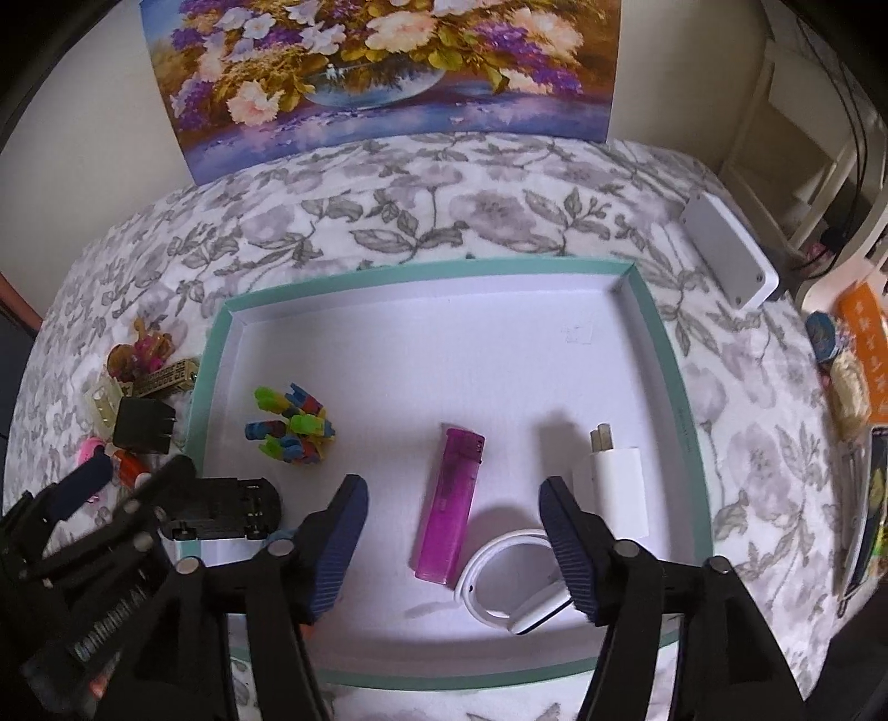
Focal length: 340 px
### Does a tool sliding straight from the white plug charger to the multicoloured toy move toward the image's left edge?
yes

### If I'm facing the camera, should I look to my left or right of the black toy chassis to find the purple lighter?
left

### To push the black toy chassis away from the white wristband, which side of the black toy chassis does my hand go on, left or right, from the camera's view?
right

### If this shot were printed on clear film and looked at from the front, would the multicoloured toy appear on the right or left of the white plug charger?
left

